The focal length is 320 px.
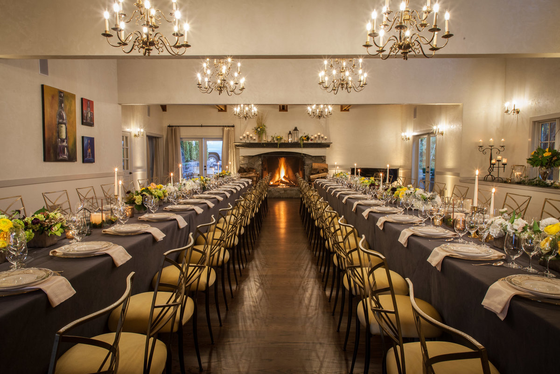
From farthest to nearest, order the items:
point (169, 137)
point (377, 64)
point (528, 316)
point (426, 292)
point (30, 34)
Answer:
point (169, 137)
point (377, 64)
point (30, 34)
point (426, 292)
point (528, 316)

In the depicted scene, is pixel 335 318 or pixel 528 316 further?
pixel 335 318

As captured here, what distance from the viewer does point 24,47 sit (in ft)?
16.9

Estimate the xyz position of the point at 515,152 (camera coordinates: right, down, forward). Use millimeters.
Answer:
(5848, -850, 8055)

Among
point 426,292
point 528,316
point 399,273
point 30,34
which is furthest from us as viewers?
point 30,34

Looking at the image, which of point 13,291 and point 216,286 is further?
point 216,286

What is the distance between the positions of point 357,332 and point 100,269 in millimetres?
1651

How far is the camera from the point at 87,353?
1485mm

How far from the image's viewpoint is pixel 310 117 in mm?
13438

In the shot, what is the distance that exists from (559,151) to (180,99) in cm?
855

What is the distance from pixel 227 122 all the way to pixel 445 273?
12533 millimetres

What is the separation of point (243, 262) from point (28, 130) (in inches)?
180

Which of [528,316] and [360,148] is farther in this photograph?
[360,148]

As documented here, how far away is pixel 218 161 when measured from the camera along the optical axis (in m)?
13.9

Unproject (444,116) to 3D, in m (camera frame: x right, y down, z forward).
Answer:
(4.88, -2.09, 9.66)

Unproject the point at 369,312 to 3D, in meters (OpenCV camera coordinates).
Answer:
(0.55, 0.78, 2.00)

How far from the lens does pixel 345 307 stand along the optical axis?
3217 mm

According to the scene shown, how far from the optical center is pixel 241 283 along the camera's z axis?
3879mm

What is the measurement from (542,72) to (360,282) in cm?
776

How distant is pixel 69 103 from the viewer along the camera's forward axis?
680 cm

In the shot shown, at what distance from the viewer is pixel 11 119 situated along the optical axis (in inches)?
213

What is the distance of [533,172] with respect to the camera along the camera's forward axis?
24.4ft

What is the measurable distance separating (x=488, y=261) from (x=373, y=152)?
1208cm
